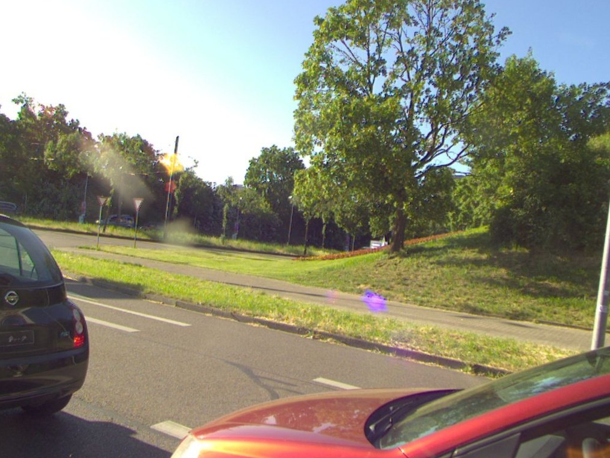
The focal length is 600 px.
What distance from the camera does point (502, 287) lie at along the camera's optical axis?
18.9 m

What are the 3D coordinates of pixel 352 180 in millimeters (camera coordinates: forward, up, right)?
(22964, 1768, 1741)

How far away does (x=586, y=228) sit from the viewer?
20582 mm

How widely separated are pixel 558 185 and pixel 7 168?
67.2 meters

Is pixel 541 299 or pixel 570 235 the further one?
pixel 570 235

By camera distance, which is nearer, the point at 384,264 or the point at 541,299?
the point at 541,299

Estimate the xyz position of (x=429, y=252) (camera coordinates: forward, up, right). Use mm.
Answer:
(24170, -913, 4875)

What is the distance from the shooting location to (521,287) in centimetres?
1879

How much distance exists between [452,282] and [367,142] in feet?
17.3

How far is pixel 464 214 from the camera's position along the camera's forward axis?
52.3m

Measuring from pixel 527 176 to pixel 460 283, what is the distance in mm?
6232

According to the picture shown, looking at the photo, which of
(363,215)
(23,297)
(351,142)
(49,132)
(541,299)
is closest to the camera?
(23,297)

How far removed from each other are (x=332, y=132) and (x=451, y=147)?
542cm

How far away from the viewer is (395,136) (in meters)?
22.3

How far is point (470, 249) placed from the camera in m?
23.3

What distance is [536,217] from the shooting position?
71.0 ft

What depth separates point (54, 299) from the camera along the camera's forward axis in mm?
4098

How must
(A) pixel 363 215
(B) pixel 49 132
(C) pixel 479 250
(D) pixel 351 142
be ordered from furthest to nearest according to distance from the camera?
1. (B) pixel 49 132
2. (A) pixel 363 215
3. (C) pixel 479 250
4. (D) pixel 351 142

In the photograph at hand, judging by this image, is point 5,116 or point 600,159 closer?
point 600,159

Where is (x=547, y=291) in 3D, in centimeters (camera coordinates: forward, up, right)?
(1817, -178, 704)

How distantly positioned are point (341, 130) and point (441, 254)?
20.9 ft

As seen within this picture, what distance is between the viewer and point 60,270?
4.29 m

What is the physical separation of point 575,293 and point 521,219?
4.58m
